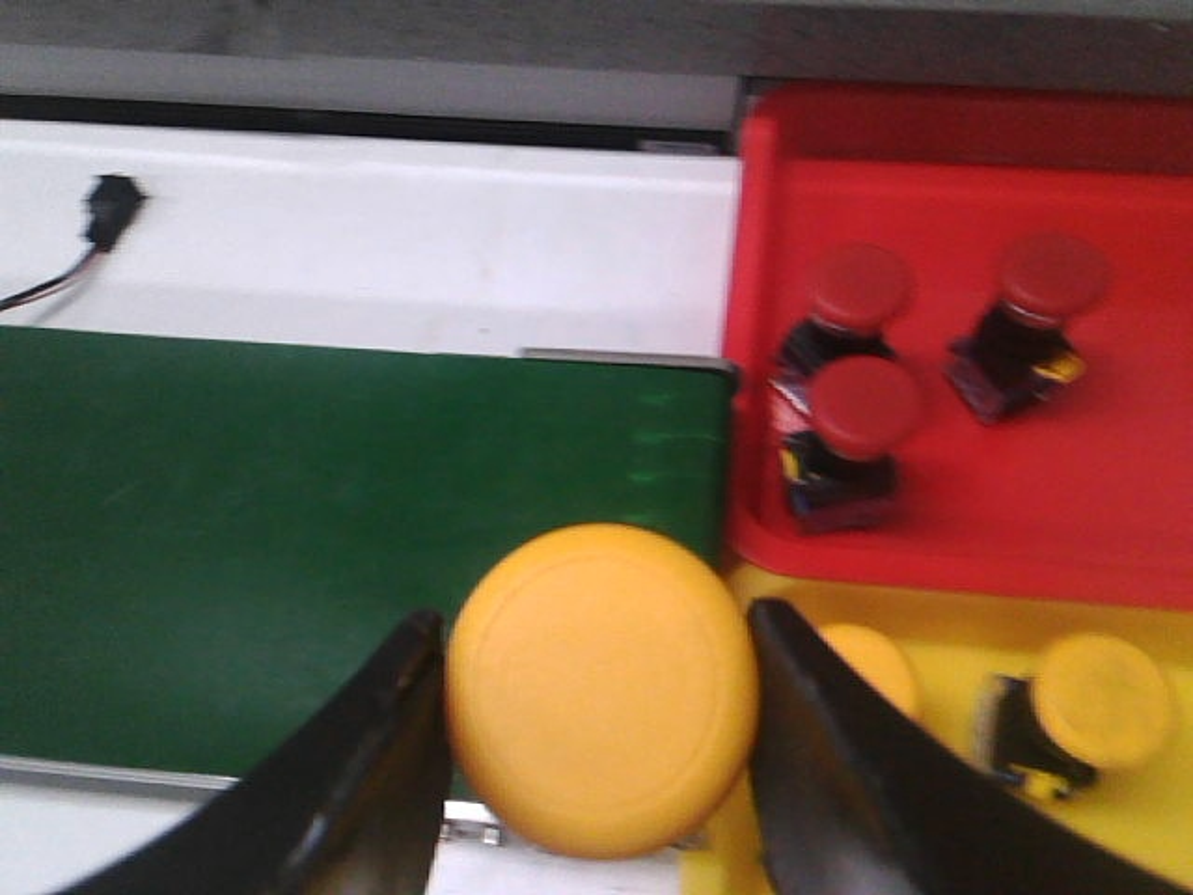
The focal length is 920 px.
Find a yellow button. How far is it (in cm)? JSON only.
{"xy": [603, 679], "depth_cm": 10.0}
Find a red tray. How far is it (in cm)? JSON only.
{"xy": [1063, 502], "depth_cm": 36.0}
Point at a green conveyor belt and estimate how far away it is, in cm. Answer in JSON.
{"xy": [230, 511], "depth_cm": 30.5}
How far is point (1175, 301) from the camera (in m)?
0.405
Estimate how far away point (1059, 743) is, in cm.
25.2
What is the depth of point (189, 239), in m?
0.457
